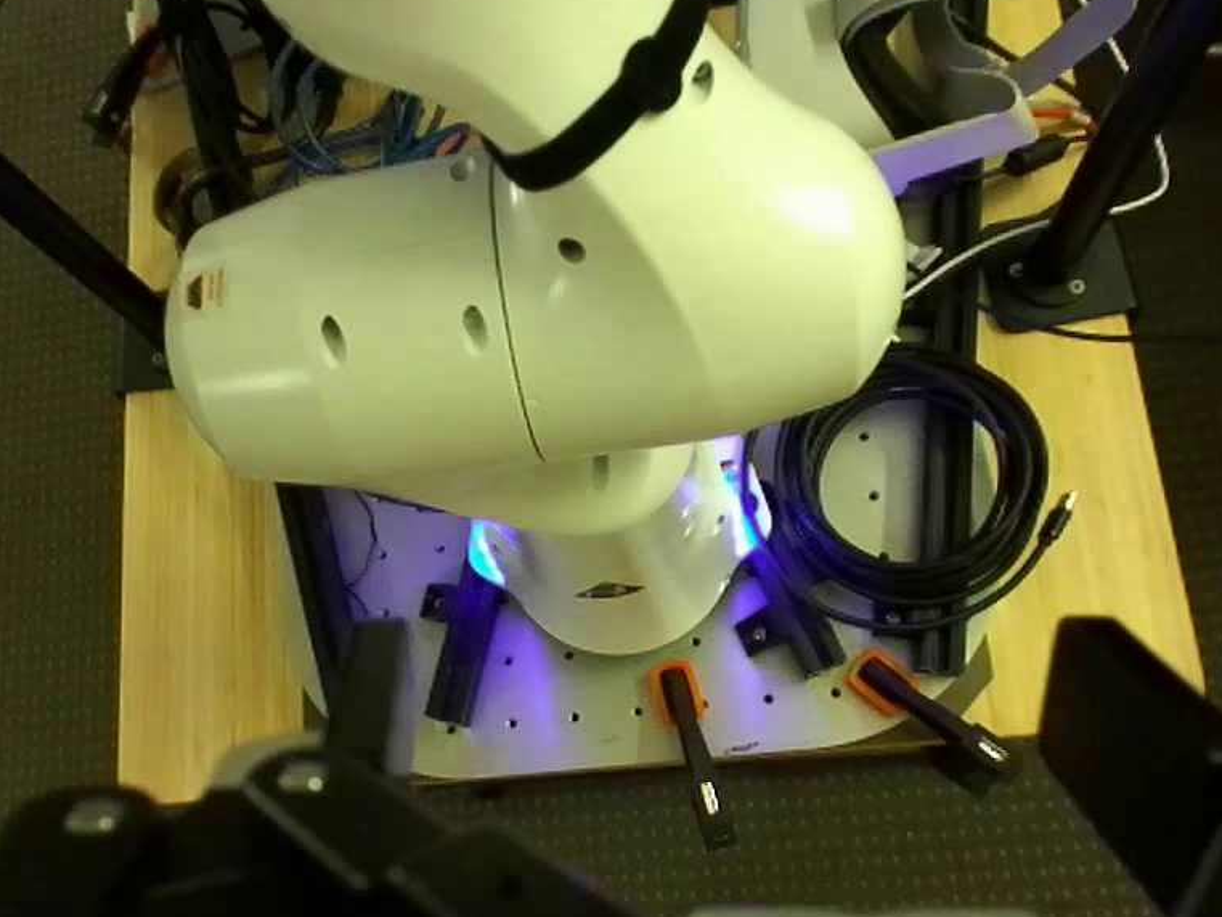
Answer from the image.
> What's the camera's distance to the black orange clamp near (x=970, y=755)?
676 millimetres.
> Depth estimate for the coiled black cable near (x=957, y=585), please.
693 millimetres.
